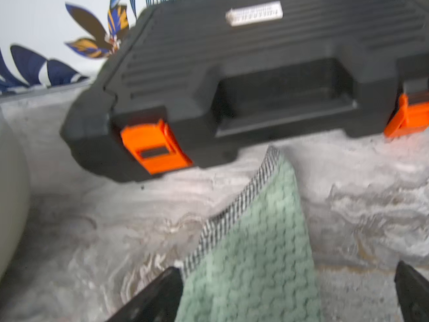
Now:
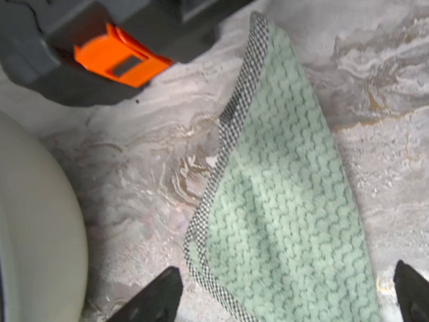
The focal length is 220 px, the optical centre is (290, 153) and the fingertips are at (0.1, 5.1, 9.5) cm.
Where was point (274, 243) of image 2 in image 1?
out of view
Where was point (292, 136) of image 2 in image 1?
[274, 259]
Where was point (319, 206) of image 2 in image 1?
out of view
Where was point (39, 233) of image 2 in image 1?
out of view
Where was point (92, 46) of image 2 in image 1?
[140, 130]
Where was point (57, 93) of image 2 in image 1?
[84, 154]
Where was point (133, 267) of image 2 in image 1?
out of view
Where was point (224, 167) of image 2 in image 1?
[191, 271]
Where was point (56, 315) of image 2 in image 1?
out of view
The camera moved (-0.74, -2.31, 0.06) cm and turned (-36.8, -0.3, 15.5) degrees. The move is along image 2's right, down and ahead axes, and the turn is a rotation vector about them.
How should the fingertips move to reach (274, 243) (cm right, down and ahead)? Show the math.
Match in image 1: out of view, so can't triangulate
Estimated depth ≈ 17.3 cm
Right of the camera ≈ -1.2 cm
Down from the camera ≈ 6.5 cm
From the fingertips = (right, down, depth) - fingertips = (-1.2, 6.5, 17.3) - (0.1, 5.1, 9.5) = (-1.3, 1.4, 7.8) cm
Would the fingertips close on that exact spot? no
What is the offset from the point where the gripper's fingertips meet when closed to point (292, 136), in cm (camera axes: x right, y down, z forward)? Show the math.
Match in image 1: (274, 259)
Lens distortion: small, but non-square pixels can throw off triangulation
Estimated depth ≈ 16.5 cm
Right of the camera = (x - centre x) * depth / focal length = (292 - 290) * 16.5 / 220 = 0.1 cm
Down from the camera = (y - centre y) * depth / focal length = (136 - 153) * 16.5 / 220 = -1.3 cm
From the fingertips = (right, down, depth) - fingertips = (0.1, -1.3, 16.5) - (0.1, 5.1, 9.5) = (0.0, -6.4, 7.0) cm
Would the fingertips close on that exact spot? no
